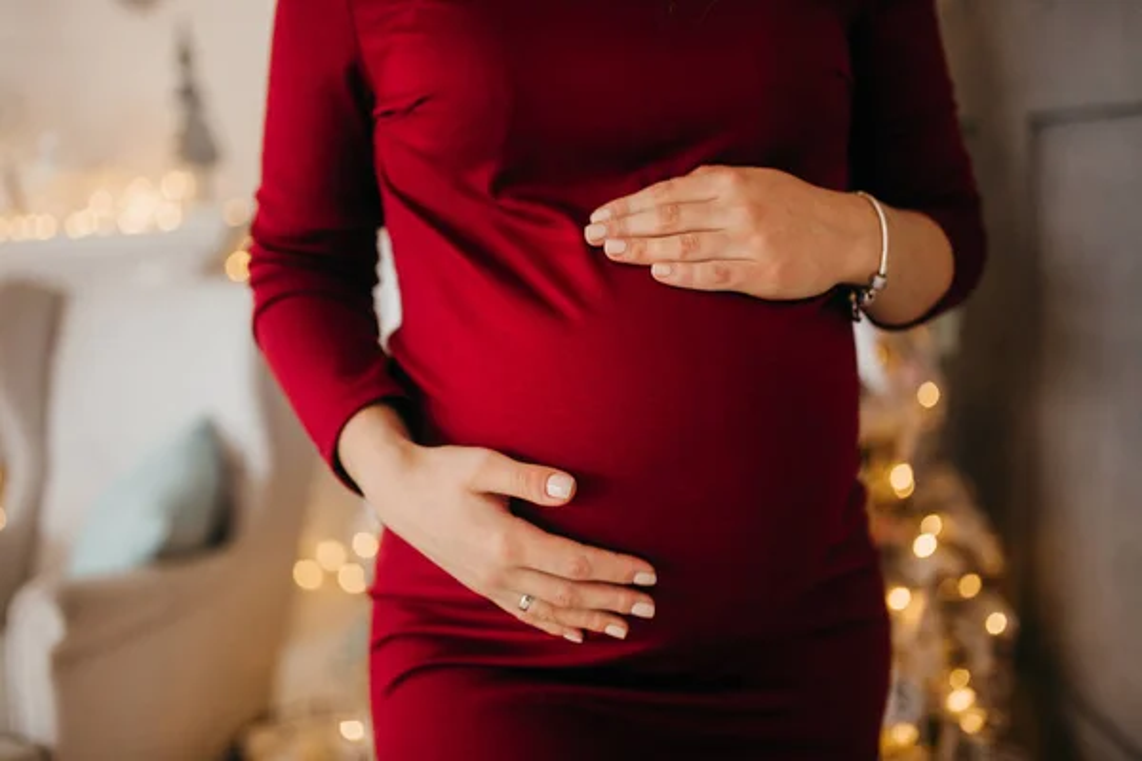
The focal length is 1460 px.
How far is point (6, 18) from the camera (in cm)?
403.3
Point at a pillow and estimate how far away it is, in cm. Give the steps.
Pixel: (157, 507)
Edges: (71, 575), (221, 453)
Size in pixels = sqrt((221 - 71)^2 + (575 - 453)^2) = 193 px
True size ≈ 38.0 cm
Depth = focal length * true size / size in pixels = 1460 * 38.0 / 193 = 287.5 cm
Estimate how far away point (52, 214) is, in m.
3.863
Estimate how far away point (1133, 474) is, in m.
2.283
